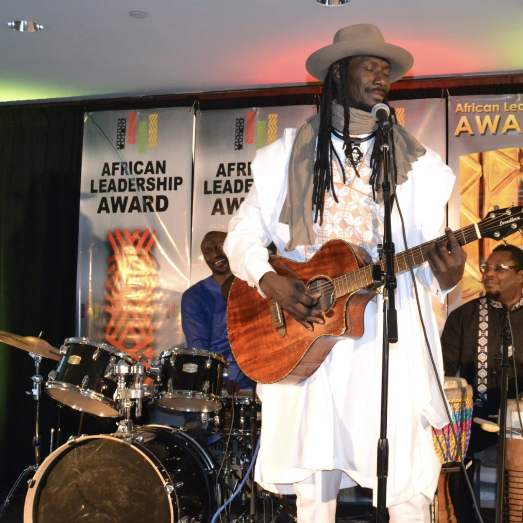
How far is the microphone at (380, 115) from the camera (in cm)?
256.8
